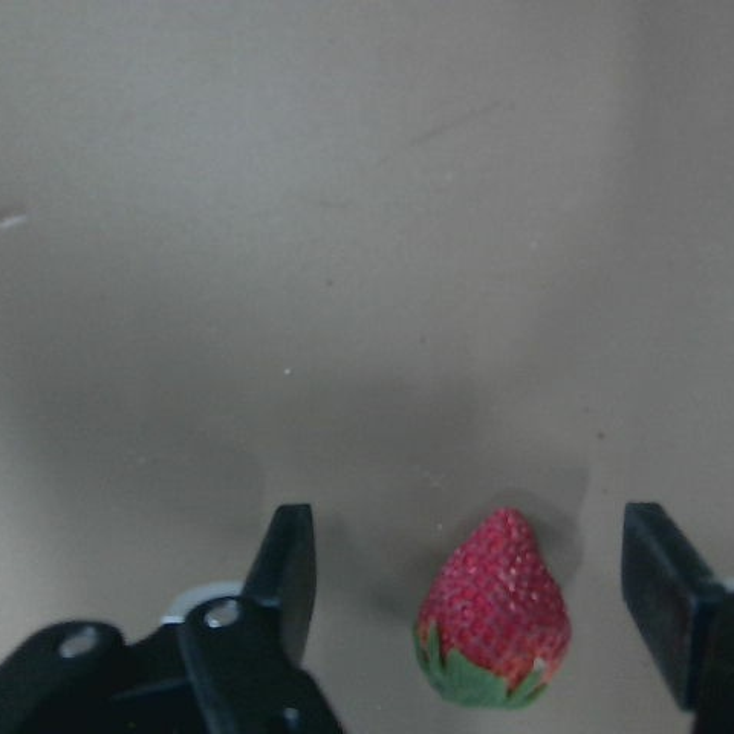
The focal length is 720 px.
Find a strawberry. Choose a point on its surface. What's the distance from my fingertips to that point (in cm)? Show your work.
Where the fingertips would meet: at (468, 538), depth ≈ 15.9 cm
Strawberry: at (491, 627), depth ≈ 13.8 cm
Ahead = object depth - fingertip depth = 13.8 - 15.9 = -2.1 cm
Right of the fingertips ≈ 0.3 cm
Down from the fingertips ≈ 1.2 cm
Total distance = sqrt(ahead^2 + right^2 + down^2) = sqrt((-2.1)^2 + 0.3^2 + 1.2^2) = 2.4 cm
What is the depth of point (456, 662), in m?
0.140
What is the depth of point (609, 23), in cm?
12.0
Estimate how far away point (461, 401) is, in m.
0.147
